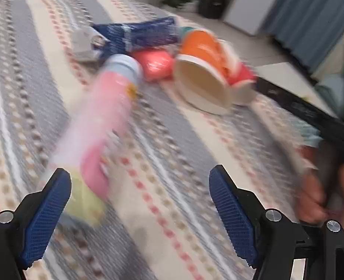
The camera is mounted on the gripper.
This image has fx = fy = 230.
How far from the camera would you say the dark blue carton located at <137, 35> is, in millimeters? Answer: 230 mm
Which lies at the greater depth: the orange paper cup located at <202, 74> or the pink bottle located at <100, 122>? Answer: The orange paper cup
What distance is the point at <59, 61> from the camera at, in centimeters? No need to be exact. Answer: 24 cm
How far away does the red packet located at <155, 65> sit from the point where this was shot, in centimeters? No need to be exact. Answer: 26 cm
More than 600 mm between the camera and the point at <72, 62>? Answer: No
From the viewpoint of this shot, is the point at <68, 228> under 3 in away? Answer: No
